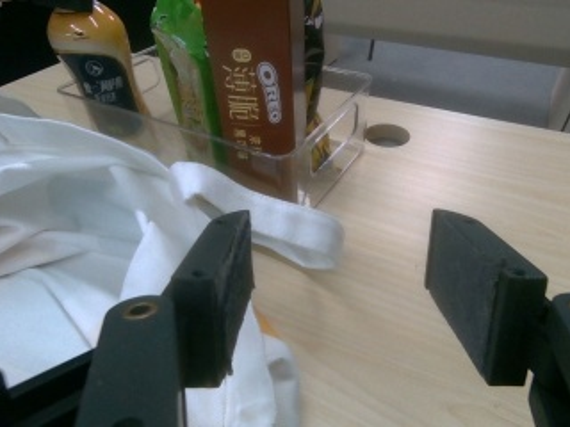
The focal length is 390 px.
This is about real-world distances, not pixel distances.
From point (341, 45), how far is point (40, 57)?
157.9 cm

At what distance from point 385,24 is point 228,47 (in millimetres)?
1405

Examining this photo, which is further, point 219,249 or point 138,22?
point 138,22

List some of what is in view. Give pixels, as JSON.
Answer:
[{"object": "clear tray", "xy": [339, 114]}]

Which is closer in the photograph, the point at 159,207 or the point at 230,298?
the point at 230,298

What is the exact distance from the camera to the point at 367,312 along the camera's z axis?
0.845ft

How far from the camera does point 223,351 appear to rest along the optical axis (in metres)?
0.073

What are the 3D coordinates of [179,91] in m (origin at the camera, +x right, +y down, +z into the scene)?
(-0.089, -0.103, 0.331)

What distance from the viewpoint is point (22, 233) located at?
287 millimetres

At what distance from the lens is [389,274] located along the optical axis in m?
0.279

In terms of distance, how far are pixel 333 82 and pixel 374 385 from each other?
265 millimetres

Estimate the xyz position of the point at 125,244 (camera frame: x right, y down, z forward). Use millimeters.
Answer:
(-124, 24, 310)

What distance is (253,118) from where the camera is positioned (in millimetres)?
265

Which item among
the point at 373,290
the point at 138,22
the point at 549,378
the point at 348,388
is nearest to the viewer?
the point at 549,378

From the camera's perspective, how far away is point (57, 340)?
0.845 ft

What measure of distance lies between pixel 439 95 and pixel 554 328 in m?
1.958

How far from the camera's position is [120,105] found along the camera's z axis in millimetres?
352

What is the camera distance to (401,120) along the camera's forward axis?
1.443ft
